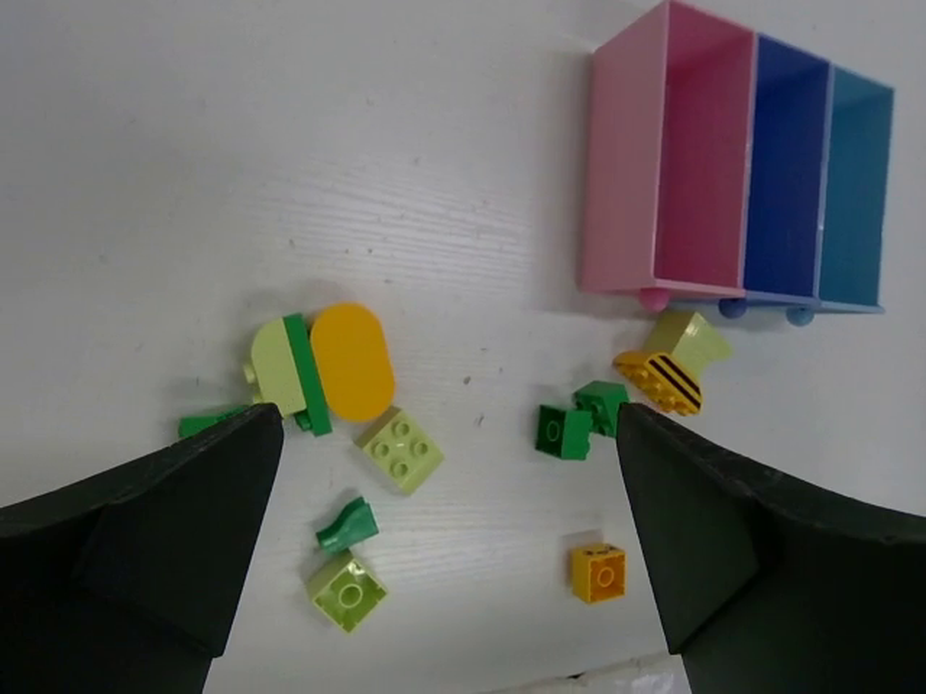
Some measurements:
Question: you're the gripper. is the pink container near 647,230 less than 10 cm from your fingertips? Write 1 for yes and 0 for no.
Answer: 0

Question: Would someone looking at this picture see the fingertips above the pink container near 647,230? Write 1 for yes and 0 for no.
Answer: 0

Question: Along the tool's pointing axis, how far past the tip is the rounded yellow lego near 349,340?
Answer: 10.9 cm

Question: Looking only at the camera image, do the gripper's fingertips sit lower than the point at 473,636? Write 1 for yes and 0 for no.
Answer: 0

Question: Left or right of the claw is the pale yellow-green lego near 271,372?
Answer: left

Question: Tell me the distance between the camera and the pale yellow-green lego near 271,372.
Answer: 27.8 cm

